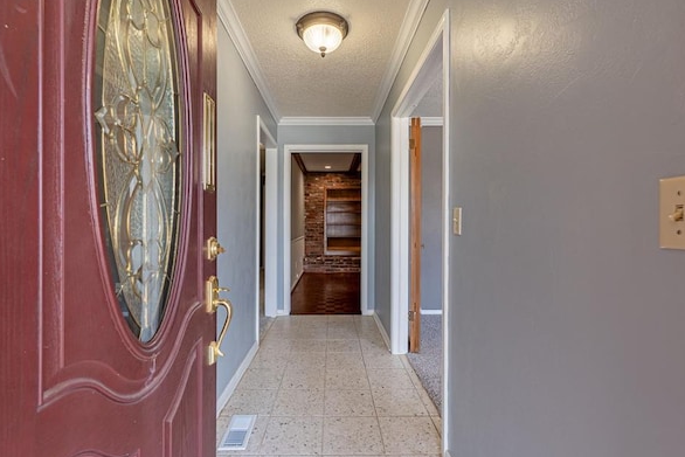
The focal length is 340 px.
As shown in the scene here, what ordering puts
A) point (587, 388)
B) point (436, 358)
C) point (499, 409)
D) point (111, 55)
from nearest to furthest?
point (111, 55) < point (587, 388) < point (499, 409) < point (436, 358)

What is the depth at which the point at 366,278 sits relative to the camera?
4162 mm

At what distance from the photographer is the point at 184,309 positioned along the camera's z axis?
0.85 metres

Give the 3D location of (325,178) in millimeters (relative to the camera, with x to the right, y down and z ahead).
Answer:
(-415, -1247, 8442)

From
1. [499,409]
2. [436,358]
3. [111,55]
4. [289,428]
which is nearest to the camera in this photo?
[111,55]

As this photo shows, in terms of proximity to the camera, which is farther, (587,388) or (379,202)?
(379,202)

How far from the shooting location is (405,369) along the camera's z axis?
2652mm

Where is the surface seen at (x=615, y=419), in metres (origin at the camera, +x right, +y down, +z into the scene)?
(0.53, 0.37, 0.67)

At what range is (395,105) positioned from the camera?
274 cm

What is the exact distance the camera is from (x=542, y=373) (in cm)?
89

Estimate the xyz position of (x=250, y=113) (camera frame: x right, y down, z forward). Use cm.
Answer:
(-77, -96, 286)

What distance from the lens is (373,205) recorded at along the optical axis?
13.4ft

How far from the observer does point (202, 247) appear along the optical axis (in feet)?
3.14

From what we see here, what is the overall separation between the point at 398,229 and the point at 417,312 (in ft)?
2.48

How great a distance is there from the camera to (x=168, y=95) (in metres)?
0.82

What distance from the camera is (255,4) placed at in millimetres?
2006

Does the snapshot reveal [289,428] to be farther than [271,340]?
No

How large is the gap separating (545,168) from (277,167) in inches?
139

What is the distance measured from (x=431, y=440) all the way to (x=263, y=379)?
49.5 inches

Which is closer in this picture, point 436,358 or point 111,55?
point 111,55

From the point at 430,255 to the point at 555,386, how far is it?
3430 millimetres

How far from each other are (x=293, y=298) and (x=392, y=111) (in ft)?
11.0

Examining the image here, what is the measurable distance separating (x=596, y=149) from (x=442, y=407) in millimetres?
1363
